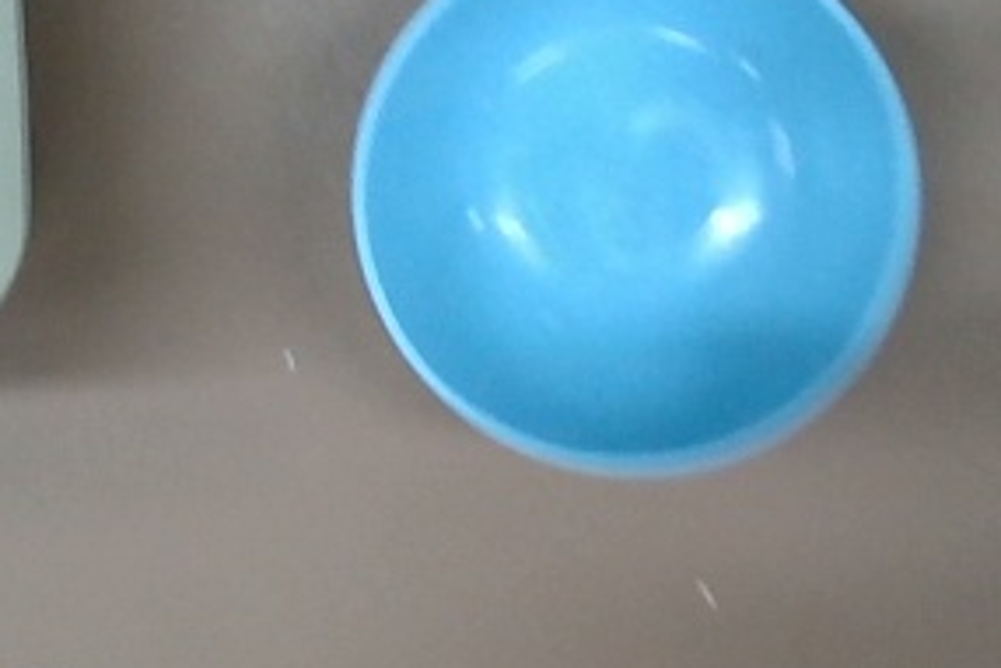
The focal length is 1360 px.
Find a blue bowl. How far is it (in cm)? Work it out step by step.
Pixel: (635, 166)
Edge pixels: (355, 195), (922, 195)
Apparent size = 922 - 355 = 567 px
True size ≈ 13.6 cm
Distance = focal length * true size / apparent size = 1360 * 13.6 / 567 = 32.6 cm
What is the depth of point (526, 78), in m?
0.347
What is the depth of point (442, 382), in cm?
33.1
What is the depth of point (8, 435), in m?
0.394
